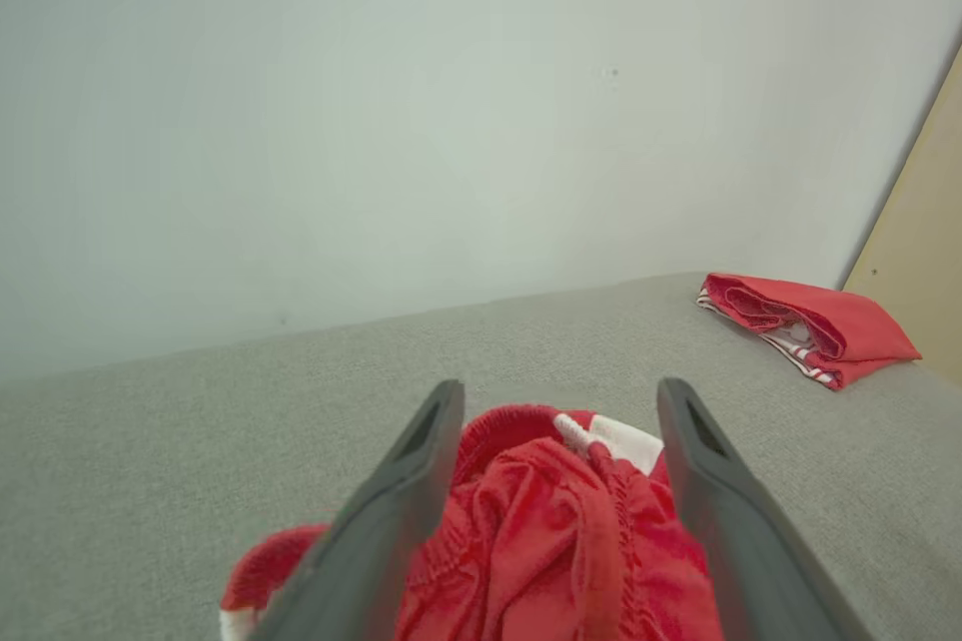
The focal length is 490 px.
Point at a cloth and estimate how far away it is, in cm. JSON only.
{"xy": [827, 327], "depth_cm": 39.9}
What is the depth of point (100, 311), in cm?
43.0
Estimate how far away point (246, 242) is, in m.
0.47
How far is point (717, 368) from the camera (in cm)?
37.6
